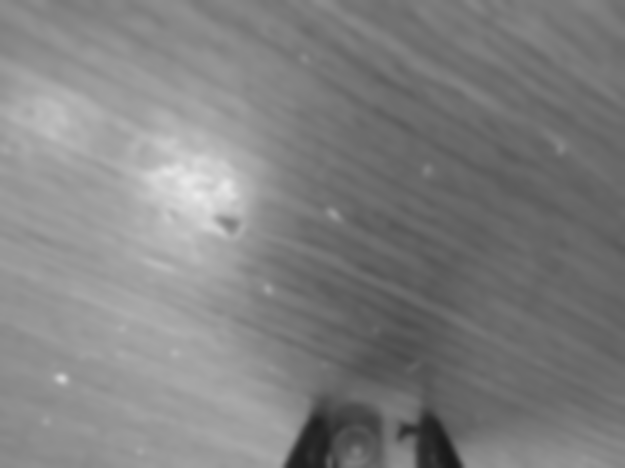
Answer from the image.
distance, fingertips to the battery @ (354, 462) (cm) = 0.5
